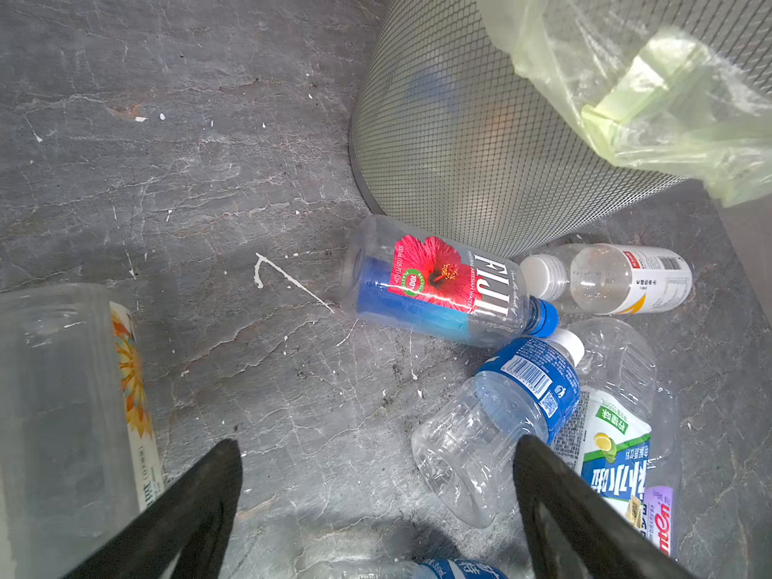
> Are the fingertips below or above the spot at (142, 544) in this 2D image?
The fingertips appear above the spot at (142, 544) in the 2D image.
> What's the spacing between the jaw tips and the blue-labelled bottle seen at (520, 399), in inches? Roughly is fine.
The fingertips are 6 in from the blue-labelled bottle seen at (520, 399).
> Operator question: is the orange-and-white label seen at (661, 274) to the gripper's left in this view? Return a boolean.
false
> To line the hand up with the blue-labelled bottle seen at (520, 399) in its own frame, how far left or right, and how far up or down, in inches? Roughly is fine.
The alignment correction needed for the blue-labelled bottle seen at (520, 399) in the end effector's frame is 4 in right and 3 in down.
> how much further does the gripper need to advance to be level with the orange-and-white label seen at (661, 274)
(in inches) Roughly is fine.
Around 8 in forward.
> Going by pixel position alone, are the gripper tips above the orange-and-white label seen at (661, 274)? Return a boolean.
False.
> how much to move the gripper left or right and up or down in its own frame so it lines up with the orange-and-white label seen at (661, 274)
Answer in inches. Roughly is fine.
The in-plane displacement from the gripper axis to the orange-and-white label seen at (661, 274) amounts to 11 in right and 2 in down.
